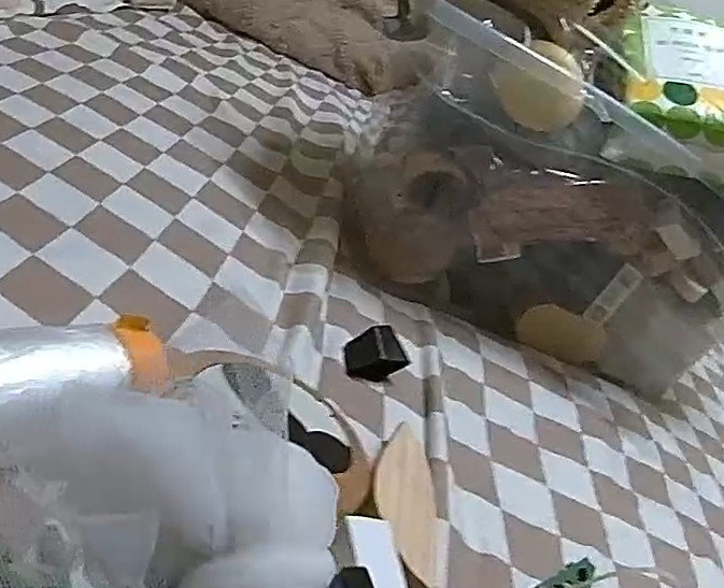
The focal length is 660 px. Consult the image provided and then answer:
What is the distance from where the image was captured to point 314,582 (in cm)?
9.8

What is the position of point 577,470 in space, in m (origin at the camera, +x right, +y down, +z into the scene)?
(0.138, 0.104, 0.390)

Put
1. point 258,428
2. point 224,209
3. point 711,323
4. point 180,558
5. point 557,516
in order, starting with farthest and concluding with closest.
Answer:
point 711,323 → point 224,209 → point 557,516 → point 258,428 → point 180,558

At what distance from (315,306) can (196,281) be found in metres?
0.073

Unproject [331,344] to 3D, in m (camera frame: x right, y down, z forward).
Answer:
(-0.017, 0.029, 0.374)

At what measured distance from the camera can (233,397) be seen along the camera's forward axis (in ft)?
0.366

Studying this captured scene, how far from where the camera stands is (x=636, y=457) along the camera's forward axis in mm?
442

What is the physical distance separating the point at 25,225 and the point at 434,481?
24.3cm

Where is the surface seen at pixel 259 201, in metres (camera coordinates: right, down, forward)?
(-0.073, -0.069, 0.478)

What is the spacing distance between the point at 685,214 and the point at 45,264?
427 millimetres

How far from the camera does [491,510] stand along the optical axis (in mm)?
318

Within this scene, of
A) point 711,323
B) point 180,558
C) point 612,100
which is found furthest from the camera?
point 711,323

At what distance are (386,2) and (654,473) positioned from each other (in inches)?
28.31

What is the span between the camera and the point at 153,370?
0.216 meters

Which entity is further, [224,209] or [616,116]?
[224,209]

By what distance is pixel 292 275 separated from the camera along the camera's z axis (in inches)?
16.17

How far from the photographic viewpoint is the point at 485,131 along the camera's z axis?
0.426m

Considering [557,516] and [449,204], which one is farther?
[449,204]

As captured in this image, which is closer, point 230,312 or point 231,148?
point 230,312

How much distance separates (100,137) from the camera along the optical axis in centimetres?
43.2

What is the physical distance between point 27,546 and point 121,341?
0.464ft

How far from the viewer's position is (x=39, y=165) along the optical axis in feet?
1.190

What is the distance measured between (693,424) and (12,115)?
608 mm
